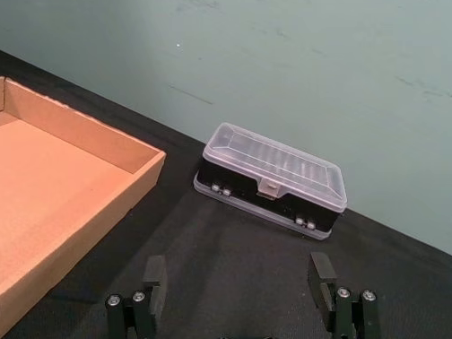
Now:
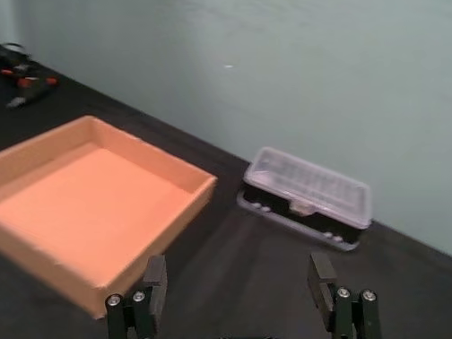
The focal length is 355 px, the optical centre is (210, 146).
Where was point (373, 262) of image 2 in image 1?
[348, 251]
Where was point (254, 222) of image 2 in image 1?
[212, 209]
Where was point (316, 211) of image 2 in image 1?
[287, 192]
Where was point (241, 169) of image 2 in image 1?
[194, 149]
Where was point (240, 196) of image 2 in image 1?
[194, 179]
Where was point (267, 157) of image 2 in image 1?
[227, 133]
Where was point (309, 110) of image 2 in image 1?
[265, 95]
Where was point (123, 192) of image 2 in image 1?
[43, 171]
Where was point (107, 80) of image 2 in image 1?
[36, 59]
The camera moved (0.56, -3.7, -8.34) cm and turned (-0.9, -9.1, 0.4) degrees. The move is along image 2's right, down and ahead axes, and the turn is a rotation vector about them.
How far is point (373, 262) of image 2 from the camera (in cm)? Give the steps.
Same point in image 1: (348, 251)
Lens distortion: small
With the camera's turn undone = (348, 251) rotated by (0.9, 9.1, -0.4) degrees = (418, 252)
Shift in x = 418 - 373 = 45 px
Pixels from centre = 418 - 210 = 208 px
Depth = (focal length * move right - pixels from centre * move ahead) / shift = (355 * 0.56 - 208 * (-8.34)) / 45 = (198.8 - (-1734.72)) / 45 = 1933.52 / 45 = 43.0 cm
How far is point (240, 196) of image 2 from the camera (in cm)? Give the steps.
Same point in image 1: (194, 179)
Lens distortion: small
With the camera's turn undone = (194, 179) rotated by (0.9, 9.1, -0.4) degrees = (251, 173)
Shift in y = 173 - 196 = -23 px
Pixels from centre = 173 - 146 = 27 px
Depth = (focal length * move down - pixels from centre * move ahead) / shift = (355 * (-3.7) - 27 * (-8.34)) / (-23) = (-1313.5 - (-225.18)) / (-23) = -1088.32 / (-23) = 47.3 cm
